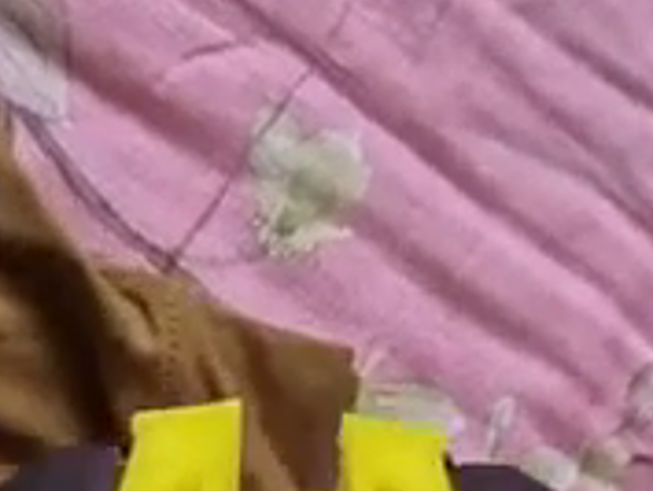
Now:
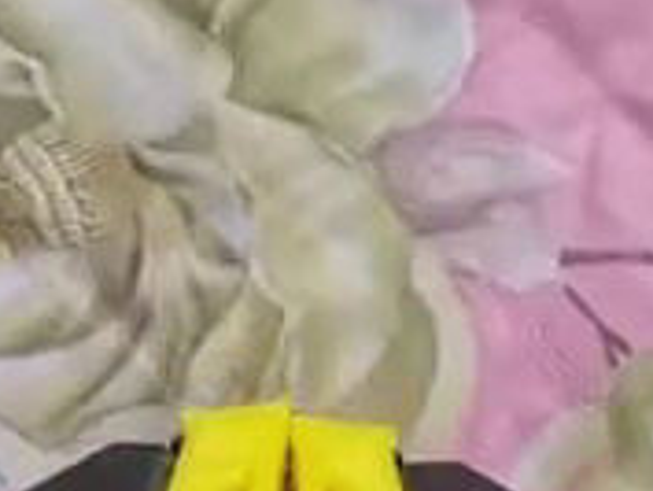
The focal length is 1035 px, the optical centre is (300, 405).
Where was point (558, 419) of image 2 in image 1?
out of view
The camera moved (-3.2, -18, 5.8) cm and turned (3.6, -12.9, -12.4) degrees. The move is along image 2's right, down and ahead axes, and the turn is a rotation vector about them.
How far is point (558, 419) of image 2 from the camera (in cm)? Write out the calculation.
Match in image 1: out of view, so can't triangulate
Estimated depth ≈ 18.9 cm
